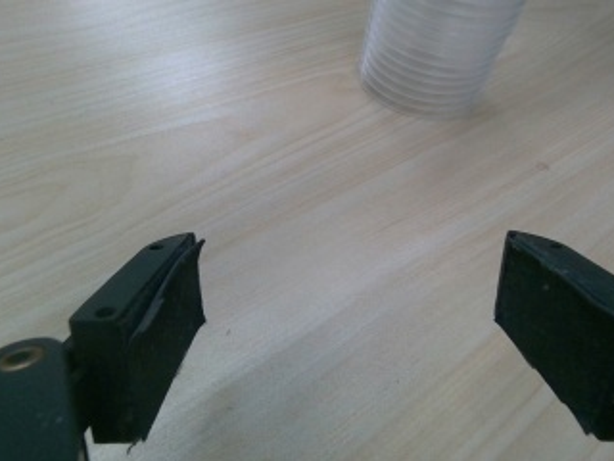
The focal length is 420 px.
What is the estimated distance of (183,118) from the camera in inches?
7.95

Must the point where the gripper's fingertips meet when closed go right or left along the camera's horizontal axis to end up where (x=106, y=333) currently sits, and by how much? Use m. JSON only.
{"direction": "left", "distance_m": 0.041}

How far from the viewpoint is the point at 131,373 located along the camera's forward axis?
0.07m

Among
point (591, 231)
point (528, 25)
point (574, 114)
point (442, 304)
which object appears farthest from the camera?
point (528, 25)

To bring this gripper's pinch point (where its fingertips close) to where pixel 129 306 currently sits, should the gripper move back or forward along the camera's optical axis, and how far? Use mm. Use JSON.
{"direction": "back", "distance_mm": 45}

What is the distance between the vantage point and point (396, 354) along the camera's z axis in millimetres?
144

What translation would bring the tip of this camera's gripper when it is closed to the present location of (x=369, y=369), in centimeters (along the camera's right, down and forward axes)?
(1.1, 3.9, 2.7)

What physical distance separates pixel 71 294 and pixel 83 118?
9.3 centimetres

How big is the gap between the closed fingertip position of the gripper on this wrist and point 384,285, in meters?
0.05

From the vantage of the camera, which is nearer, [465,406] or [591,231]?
[465,406]

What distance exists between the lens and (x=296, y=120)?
21.0 centimetres

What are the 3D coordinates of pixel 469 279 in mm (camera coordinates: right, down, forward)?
(65, 20, 165)

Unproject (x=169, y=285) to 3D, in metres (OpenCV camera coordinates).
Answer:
(-0.026, 0.011, 0.080)

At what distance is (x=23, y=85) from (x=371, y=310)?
0.648 feet

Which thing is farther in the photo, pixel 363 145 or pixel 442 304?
pixel 363 145

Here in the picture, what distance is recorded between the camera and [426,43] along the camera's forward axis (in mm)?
193

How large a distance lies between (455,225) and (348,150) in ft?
0.20

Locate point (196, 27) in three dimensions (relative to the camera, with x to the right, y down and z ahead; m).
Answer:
(-0.066, -0.121, 0.249)

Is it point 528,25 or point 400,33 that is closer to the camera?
point 400,33

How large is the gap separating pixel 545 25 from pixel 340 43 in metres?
0.16

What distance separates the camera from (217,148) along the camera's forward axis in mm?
193

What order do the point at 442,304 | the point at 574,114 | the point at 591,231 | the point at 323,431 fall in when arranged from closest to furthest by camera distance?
the point at 323,431
the point at 442,304
the point at 591,231
the point at 574,114

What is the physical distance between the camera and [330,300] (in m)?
0.15

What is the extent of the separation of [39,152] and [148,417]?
0.505 ft

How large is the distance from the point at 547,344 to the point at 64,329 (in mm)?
140

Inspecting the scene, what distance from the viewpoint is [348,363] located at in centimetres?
14.0

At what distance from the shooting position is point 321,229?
172 mm
